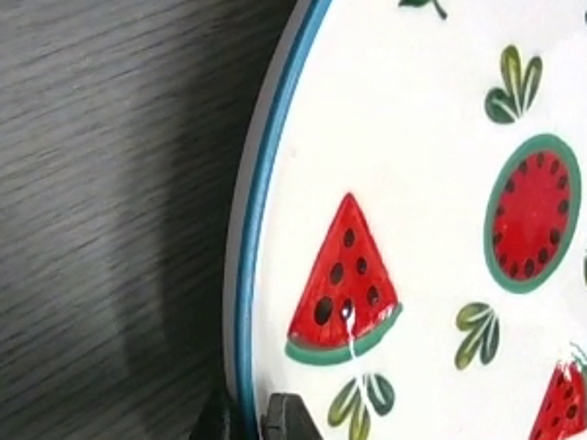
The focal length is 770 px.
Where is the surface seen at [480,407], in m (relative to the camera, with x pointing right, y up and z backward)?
(0.050, -0.050, -0.201)

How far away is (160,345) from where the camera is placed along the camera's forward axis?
5.68 inches

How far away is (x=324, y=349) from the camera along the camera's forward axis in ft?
0.52

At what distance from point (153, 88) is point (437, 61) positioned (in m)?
0.06

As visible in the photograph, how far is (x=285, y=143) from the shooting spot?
0.14 meters

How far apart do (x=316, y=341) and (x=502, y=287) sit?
0.06 meters

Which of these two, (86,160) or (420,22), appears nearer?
(86,160)

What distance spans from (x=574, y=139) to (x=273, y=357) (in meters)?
0.10

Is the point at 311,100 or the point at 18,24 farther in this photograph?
the point at 311,100

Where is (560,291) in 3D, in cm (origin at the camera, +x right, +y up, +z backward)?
(7.5, -2.0, -21.5)

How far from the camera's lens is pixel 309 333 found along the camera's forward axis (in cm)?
15.5

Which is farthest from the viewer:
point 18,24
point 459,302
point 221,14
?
point 459,302

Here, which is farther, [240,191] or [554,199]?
[554,199]

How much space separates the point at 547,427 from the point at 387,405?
0.242 ft

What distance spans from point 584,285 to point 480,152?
0.07 meters

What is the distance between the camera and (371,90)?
0.511 feet

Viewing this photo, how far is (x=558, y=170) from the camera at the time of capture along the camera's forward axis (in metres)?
0.20

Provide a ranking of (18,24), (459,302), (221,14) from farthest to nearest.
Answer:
(459,302), (221,14), (18,24)

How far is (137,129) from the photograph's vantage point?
134 mm

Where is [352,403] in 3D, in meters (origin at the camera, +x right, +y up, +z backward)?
(0.013, -0.041, -0.168)

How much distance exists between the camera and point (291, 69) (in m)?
0.13

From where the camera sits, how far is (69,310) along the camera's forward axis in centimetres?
13.1

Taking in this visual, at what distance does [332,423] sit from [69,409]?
0.192ft
